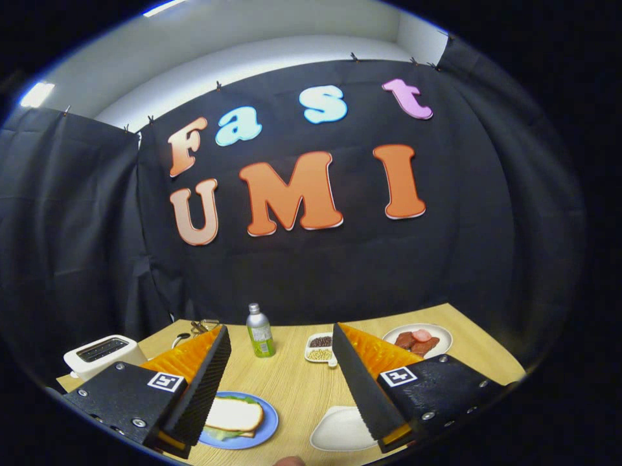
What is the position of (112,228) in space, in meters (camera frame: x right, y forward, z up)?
(-1.080, 0.790, 0.044)

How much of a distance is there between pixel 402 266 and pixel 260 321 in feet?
1.775

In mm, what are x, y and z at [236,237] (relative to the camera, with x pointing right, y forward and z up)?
(-310, 853, -19)

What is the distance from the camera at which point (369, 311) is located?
767 millimetres

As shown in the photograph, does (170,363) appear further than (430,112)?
No

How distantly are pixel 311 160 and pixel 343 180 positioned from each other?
14.8 cm

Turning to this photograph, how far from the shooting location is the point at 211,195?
86.5 centimetres

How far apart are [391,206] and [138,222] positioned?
1315mm

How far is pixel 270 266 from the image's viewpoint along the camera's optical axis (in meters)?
0.829

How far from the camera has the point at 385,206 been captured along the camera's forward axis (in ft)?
2.398

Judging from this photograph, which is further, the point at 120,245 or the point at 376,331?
the point at 120,245

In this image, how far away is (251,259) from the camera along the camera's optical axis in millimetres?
845

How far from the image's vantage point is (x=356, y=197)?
746mm

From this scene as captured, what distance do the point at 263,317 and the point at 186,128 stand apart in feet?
3.773

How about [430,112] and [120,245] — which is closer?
[430,112]

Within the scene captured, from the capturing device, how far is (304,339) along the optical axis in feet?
1.994

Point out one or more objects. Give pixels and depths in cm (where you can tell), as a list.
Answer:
- blue plate (262,428)
- white tray (341,428)
- white toaster (102,353)
- wooden table (299,388): 35.8 cm
- green label (260,331): 49.6 cm

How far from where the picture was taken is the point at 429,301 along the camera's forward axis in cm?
72.0
